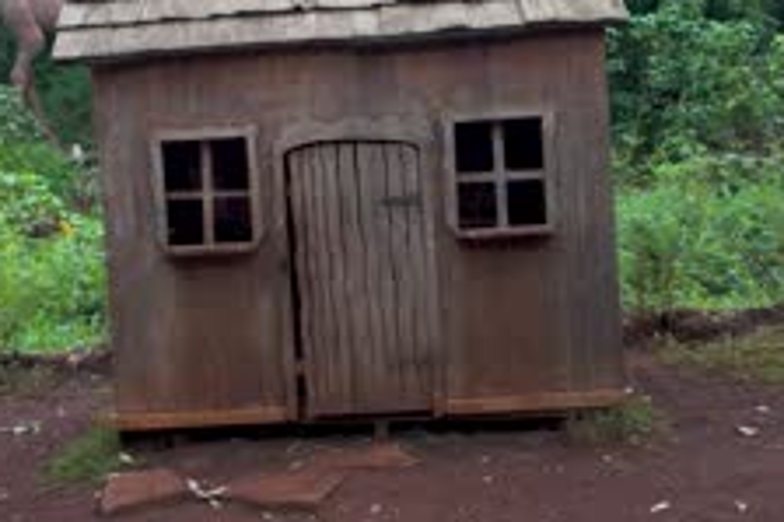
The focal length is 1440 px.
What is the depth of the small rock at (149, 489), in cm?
636.7
